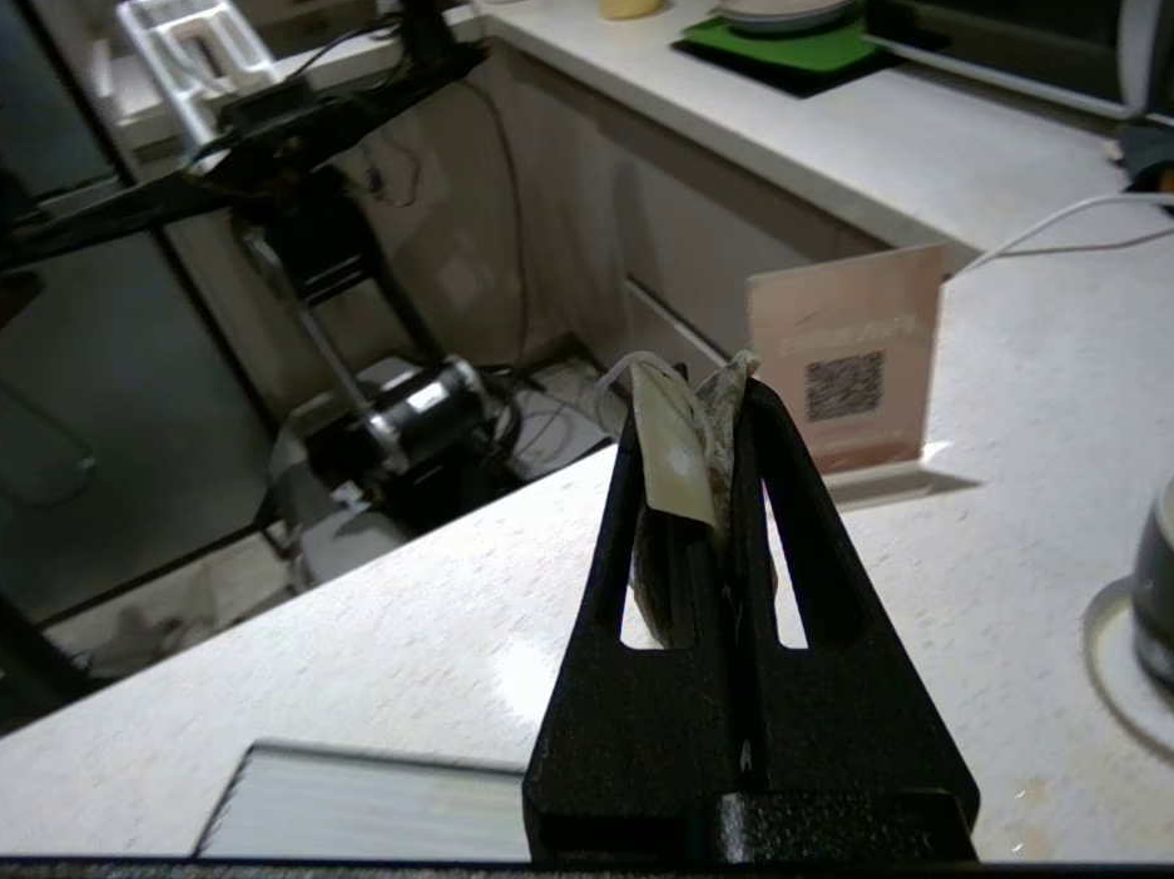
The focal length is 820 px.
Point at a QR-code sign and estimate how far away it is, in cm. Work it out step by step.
Position in the image: (842, 380)
Edges: (806, 393), (882, 380)
Apparent size = √((882 - 806)² + (393 - 380)²) = 77 px
True size ≈ 4.3 cm
Distance = focal length × true size / apparent size = 820 × 4.3 / 77 = 45.8 cm
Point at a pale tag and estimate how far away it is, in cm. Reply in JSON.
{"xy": [675, 438], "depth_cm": 9.8}
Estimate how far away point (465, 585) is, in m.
0.49
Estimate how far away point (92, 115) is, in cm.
134.1
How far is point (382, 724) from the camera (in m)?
0.43
